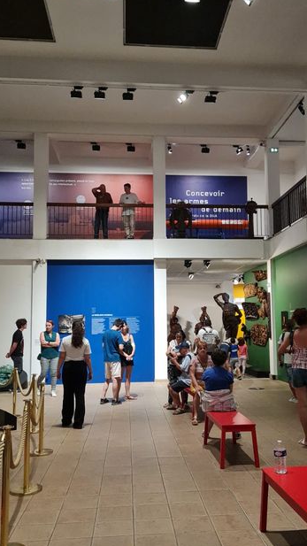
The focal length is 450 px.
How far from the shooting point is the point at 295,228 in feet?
35.2

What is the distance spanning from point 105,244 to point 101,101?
3794 mm

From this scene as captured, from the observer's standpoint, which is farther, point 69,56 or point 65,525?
point 69,56

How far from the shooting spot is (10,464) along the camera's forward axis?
10.8 feet

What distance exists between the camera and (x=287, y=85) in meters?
10.4

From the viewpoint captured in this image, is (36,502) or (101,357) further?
(101,357)

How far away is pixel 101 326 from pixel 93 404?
12.3 ft

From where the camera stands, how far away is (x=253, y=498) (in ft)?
13.2

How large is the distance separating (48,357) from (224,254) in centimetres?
569

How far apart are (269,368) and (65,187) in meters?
8.73

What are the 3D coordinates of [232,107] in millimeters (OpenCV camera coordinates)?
(2164, -4531, 12452)

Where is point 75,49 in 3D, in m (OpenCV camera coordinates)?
(-1.67, -4.80, 9.89)

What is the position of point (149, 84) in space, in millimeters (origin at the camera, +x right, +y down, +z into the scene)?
(-76, -4254, 10335)

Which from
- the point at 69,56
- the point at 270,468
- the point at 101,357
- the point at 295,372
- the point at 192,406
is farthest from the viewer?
the point at 101,357

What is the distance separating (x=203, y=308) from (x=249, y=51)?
7.52 meters

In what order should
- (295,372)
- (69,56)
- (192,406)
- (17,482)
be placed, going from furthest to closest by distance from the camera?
(69,56), (192,406), (295,372), (17,482)

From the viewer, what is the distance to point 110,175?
604 inches

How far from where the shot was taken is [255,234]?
628 inches

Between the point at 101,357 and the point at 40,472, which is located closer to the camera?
the point at 40,472

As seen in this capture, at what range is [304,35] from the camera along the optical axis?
9287mm

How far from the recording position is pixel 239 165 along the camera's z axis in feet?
53.8

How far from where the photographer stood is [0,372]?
1101 centimetres

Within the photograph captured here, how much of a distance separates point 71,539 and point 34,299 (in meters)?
9.74
